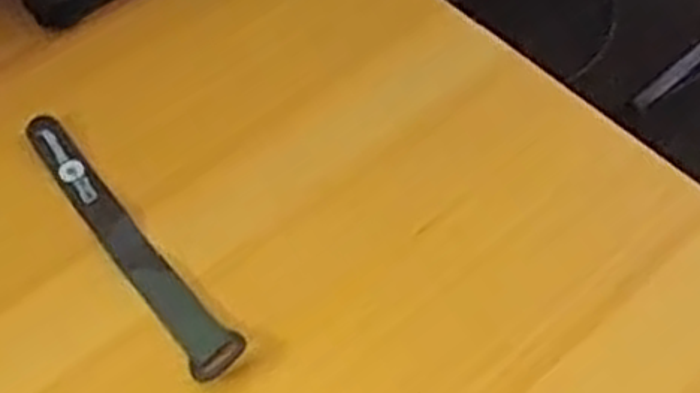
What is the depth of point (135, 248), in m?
0.538
